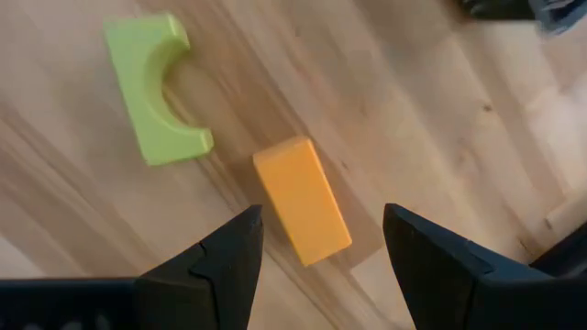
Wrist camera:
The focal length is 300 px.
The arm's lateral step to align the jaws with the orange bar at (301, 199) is 0.4in to the left.
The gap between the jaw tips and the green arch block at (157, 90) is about 3.7in.
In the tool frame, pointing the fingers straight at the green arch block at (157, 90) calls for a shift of 2.9in to the left and 1.6in up.
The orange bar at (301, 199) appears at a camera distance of 5.5in.
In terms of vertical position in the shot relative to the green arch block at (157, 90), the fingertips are further down.
